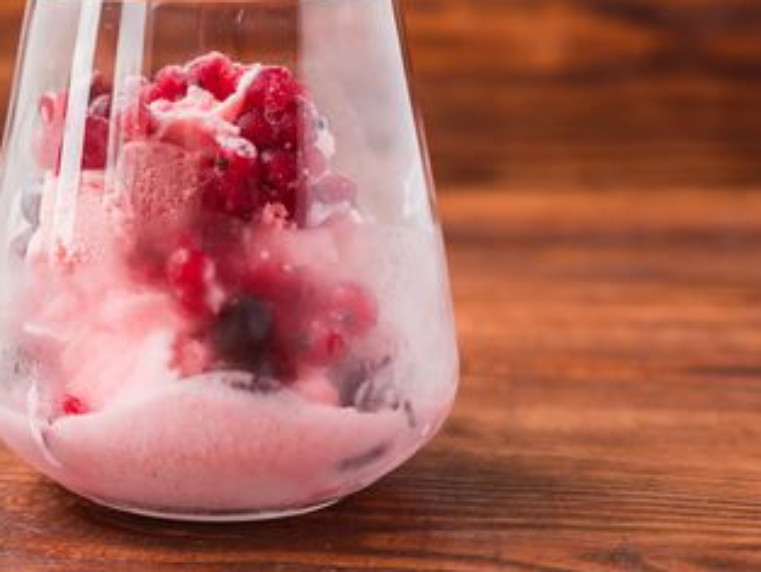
(1) What is the distance between point (365, 27) and the clear stemless glass at (212, 242), measured point to point?
(1) 4.8 inches
(2) 3.3 inches
(3) 2.2 inches
(4) 7.0 inches
Solution: 3
(2) If I'm looking through this camera, how far away is the glass base at (215, 514)?
(1) 6.0 inches
(2) 9.3 inches
(3) 22.4 inches
(4) 14.4 inches
Solution: 3
(3) What distance is the clear stemless glass at (212, 242) from the camera at?
(1) 46.2 inches
(2) 21.3 inches
(3) 100.3 inches
(4) 9.8 inches
Solution: 2
(4) How far is it from the glass base at (215, 514) over to point (149, 466)?
Solution: 0.8 inches
(5) Any idea how far point (485, 178) is from point (759, 509)?
(1) 14.5 inches
(2) 27.2 inches
(3) 4.1 inches
(4) 7.8 inches
Solution: 1
